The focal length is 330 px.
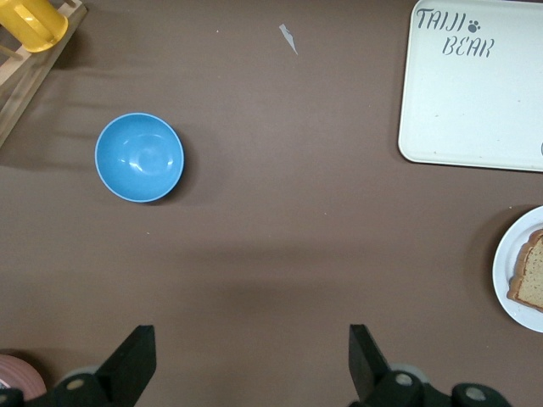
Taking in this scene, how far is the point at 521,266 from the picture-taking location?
543 millimetres

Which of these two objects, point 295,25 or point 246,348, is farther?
point 246,348

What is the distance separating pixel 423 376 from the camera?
0.58 m

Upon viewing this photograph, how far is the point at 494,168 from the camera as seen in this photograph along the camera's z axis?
55.2cm

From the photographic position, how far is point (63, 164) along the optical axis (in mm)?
546

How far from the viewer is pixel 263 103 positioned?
54.0 cm

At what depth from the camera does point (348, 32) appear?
531 millimetres

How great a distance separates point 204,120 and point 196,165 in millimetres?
75

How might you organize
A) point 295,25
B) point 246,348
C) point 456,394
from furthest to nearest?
point 246,348, point 295,25, point 456,394

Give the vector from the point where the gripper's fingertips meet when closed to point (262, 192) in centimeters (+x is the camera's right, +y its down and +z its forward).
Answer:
(-0.9, -8.8, 38.8)

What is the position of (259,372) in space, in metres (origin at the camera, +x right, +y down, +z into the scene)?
(-0.027, 0.294, 0.581)

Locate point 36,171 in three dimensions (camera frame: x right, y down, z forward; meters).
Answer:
(-0.400, -0.060, 0.547)

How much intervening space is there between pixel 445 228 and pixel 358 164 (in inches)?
7.39

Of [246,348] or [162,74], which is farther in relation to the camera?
[246,348]

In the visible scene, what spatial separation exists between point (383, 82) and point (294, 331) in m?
0.45

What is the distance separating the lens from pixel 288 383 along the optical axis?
583 millimetres

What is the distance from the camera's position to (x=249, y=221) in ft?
1.83

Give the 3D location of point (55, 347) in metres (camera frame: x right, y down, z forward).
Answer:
(-0.386, 0.247, 0.574)

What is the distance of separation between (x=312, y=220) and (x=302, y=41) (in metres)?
0.29

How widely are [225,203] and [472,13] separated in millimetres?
508

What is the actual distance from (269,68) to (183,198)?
0.846 ft

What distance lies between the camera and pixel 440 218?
559mm

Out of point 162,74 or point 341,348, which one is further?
point 341,348

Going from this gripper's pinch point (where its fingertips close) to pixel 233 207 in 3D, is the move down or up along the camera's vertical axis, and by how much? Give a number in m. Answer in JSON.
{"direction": "up", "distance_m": 0.062}

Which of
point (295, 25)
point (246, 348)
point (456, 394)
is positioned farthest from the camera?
point (246, 348)

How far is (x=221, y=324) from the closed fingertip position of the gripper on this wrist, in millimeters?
440

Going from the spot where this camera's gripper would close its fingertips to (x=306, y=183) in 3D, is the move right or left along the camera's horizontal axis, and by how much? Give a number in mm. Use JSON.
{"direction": "right", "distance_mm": 65}
